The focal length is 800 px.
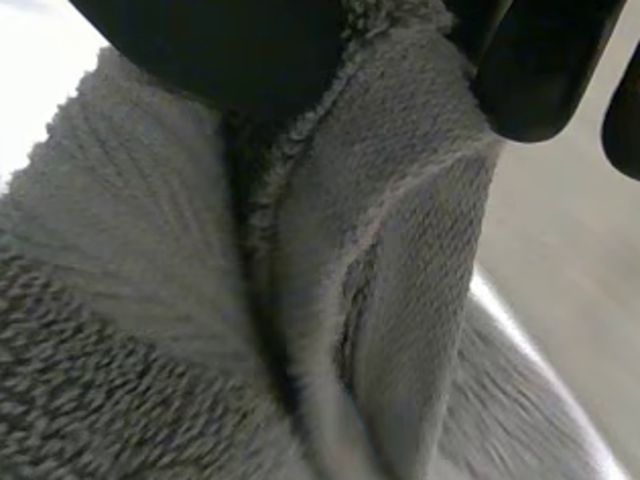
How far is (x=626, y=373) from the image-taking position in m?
0.631

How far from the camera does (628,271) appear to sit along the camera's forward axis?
24.95 inches

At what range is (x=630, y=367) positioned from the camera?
2.064ft

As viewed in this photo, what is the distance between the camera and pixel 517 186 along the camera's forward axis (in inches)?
27.38

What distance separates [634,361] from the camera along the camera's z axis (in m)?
0.627

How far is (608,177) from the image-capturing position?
2.125ft

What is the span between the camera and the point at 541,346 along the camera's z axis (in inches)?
26.57
